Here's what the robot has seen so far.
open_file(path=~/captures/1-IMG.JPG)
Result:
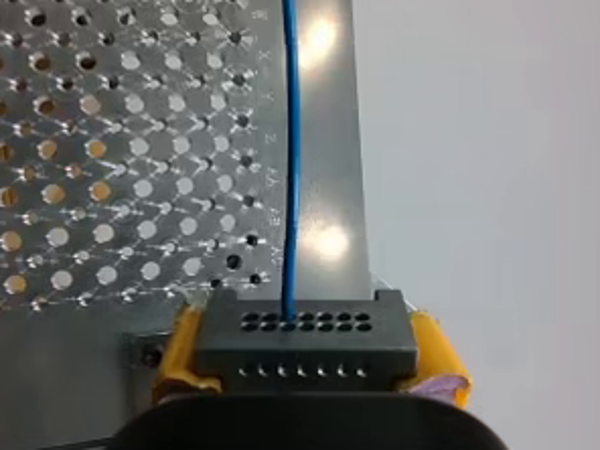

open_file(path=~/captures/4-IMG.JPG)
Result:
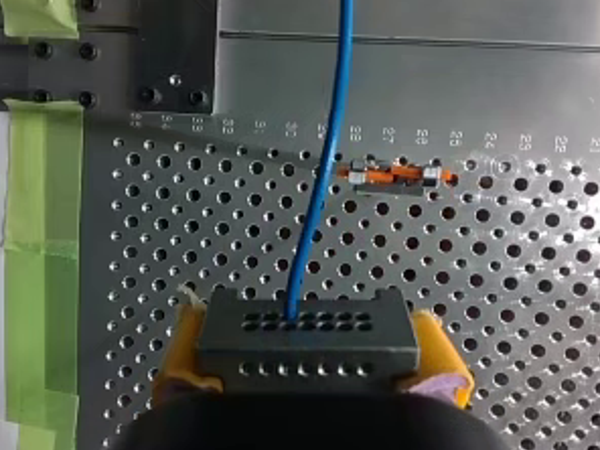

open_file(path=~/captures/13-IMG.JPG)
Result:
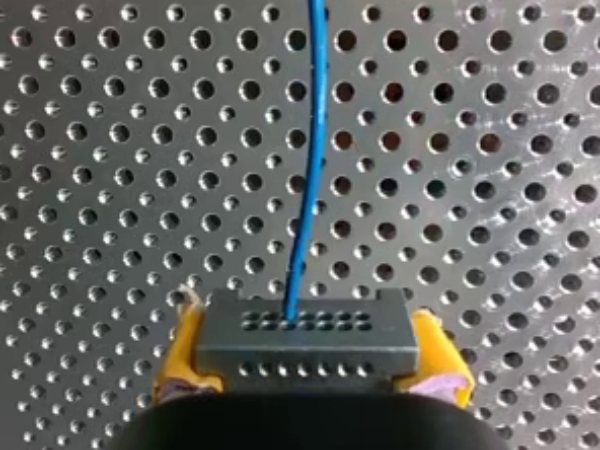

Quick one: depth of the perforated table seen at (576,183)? 0.254 metres
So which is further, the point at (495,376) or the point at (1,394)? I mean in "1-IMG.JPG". the point at (495,376)
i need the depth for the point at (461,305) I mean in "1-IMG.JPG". 0.365 metres
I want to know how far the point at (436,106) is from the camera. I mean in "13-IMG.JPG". 0.253 metres
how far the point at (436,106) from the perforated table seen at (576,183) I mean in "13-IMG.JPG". 0.066 metres
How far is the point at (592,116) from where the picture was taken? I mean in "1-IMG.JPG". 0.375 metres
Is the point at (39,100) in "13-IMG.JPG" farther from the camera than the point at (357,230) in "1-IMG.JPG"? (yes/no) no
